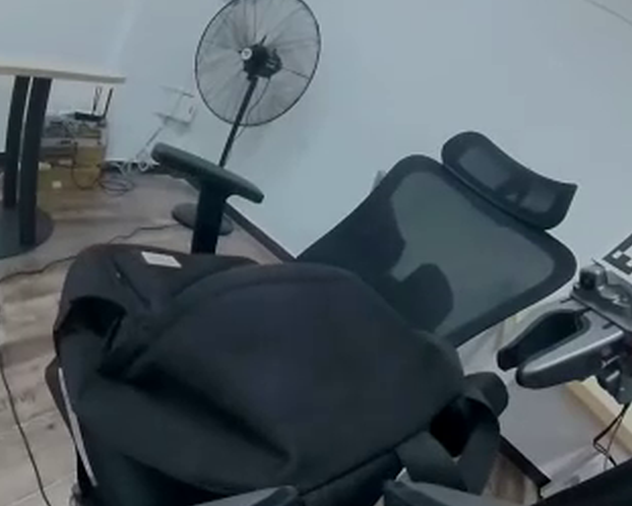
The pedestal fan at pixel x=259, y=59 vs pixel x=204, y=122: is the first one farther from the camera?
Nope.
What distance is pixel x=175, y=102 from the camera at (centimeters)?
228 cm.
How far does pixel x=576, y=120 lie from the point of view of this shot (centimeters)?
113 cm.
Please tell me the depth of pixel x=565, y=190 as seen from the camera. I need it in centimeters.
56 cm.
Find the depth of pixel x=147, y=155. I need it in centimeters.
235 cm.
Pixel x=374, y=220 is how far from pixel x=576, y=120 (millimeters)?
1214 mm.
